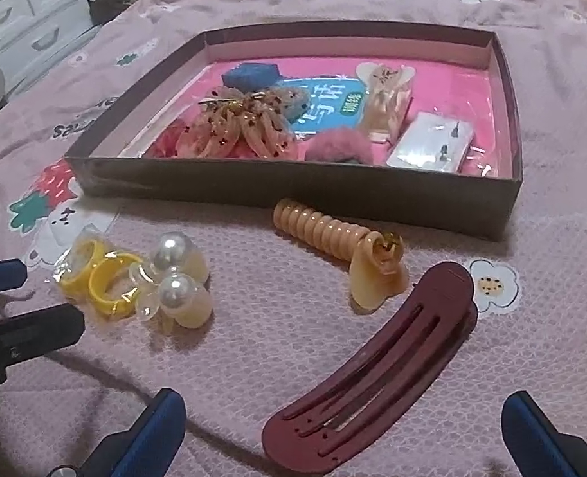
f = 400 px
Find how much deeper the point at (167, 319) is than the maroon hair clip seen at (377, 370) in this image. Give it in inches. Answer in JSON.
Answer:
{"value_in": 1.7}
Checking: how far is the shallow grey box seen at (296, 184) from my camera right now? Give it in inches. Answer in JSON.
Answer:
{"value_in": 8.0}
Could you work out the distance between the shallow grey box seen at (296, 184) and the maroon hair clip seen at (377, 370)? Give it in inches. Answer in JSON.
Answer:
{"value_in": 4.1}
